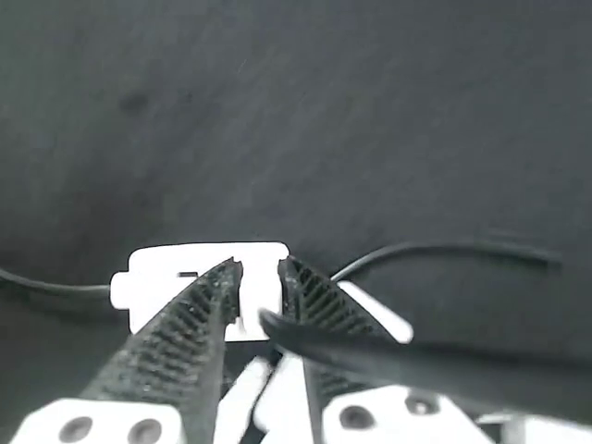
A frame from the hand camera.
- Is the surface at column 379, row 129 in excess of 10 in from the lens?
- no
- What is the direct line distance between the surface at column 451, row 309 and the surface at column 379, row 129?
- 3.0 in
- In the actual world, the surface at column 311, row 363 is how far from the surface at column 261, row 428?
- 3.0 in
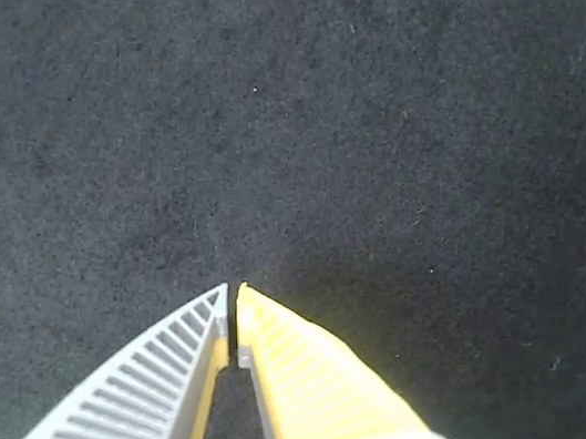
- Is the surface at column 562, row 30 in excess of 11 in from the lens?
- no
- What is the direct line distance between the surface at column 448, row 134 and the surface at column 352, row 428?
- 3.9 in
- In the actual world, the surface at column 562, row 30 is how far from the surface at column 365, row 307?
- 4.0 in
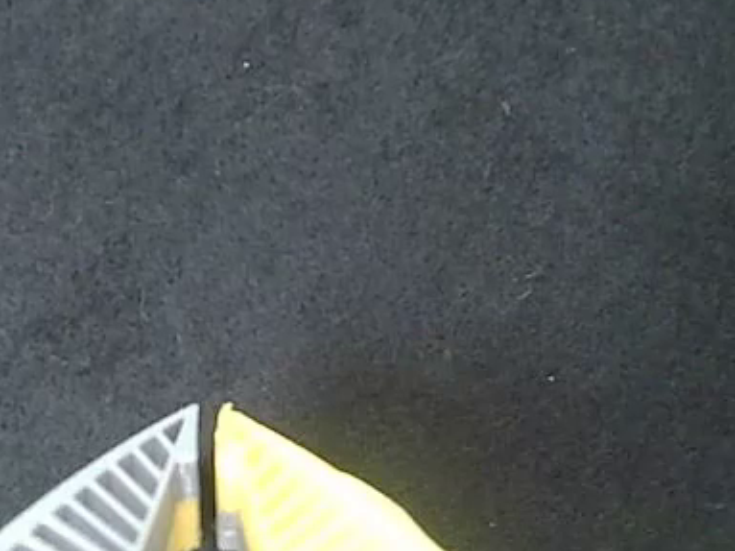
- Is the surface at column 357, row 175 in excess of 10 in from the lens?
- no
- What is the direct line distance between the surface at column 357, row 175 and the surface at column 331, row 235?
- 0.4 in
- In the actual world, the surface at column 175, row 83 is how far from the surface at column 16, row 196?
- 1.3 in
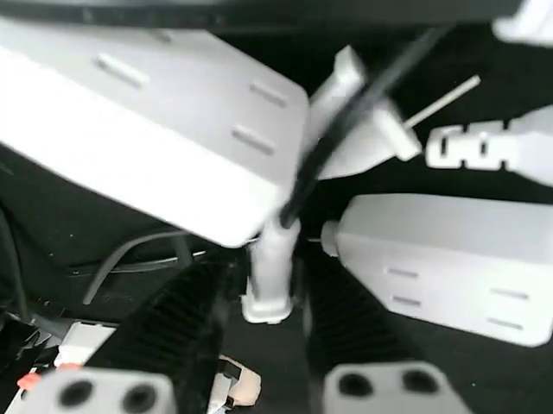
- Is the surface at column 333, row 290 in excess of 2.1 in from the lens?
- yes
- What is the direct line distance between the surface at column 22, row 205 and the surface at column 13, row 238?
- 0.9 in
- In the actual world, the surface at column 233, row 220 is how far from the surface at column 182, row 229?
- 2.6 in
